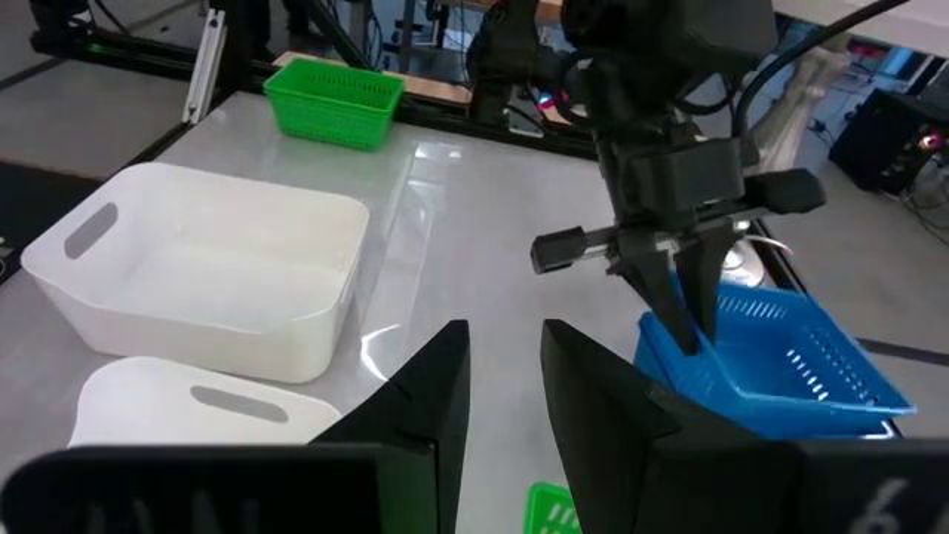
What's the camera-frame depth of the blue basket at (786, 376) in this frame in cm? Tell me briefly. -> Roughly 38.8 cm from the viewpoint.
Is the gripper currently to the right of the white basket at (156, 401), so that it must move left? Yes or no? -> yes
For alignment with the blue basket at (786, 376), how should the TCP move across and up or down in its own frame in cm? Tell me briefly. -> 24.1 cm to the right and 16.2 cm down, roughly.
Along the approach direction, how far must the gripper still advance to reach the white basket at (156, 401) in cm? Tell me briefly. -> Around 12.2 cm forward.
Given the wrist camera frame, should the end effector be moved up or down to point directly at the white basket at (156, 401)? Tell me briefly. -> Shift down.
